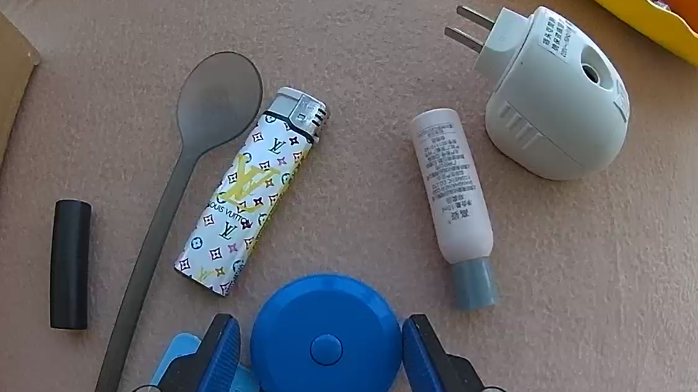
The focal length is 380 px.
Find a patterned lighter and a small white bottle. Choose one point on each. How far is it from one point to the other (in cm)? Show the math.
Patterned lighter: at (252, 190), depth ~ 13.2 cm
Small white bottle: at (454, 197), depth ~ 12.1 cm
Gap across the image ~ 6.8 cm
Depth gap = 13.2 - 12.1 = 1.1 cm
Total distance = sqrt(gap across the image**2 + depth gap**2) = sqrt(6.8**2 + 1.1**2) = 6.9 cm
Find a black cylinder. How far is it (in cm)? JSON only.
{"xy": [69, 264], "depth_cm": 12.5}
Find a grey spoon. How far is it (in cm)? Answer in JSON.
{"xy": [188, 160], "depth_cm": 13.9}
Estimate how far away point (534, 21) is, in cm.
10.3
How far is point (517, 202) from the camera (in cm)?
13.9
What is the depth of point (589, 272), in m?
0.132
